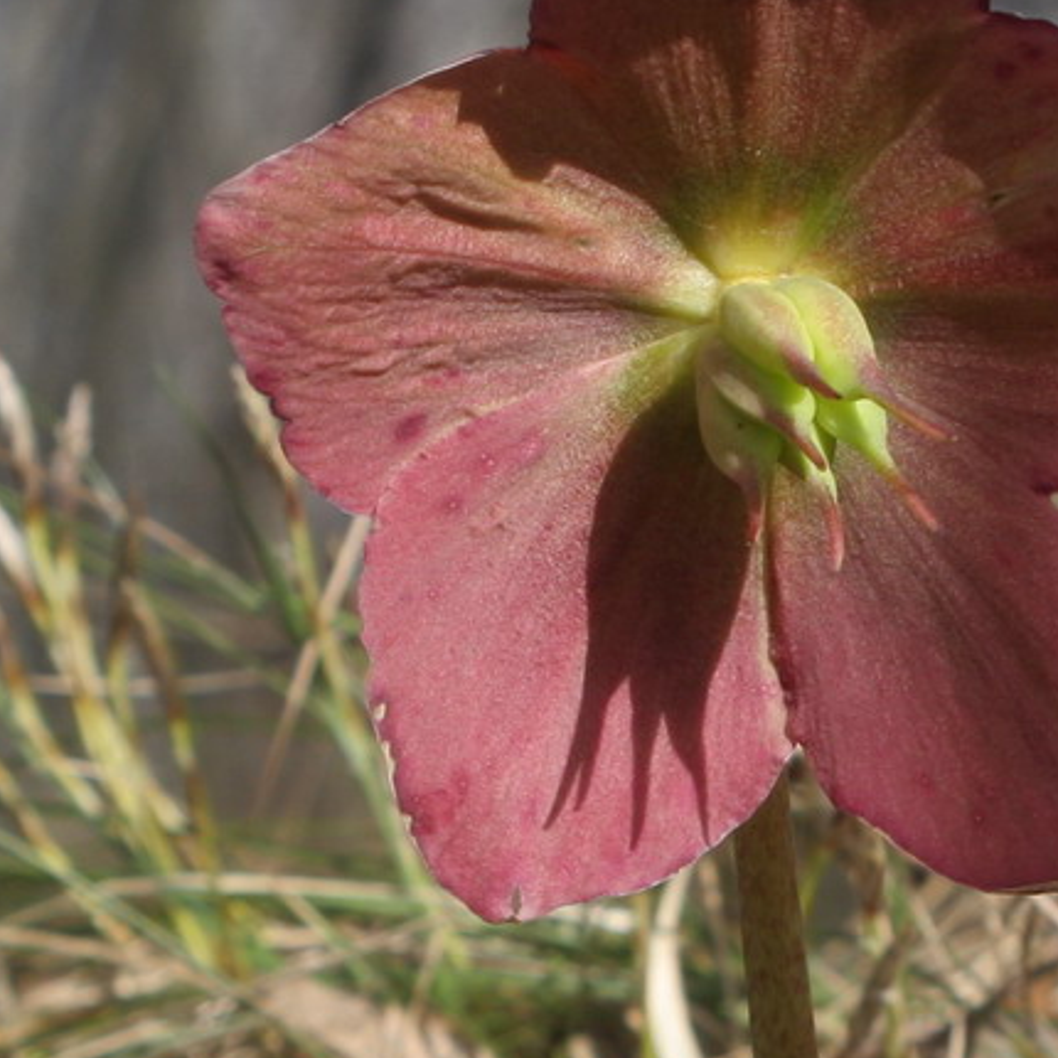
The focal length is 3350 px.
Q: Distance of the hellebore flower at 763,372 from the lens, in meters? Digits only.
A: 0.181
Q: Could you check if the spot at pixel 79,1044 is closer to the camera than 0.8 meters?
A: yes
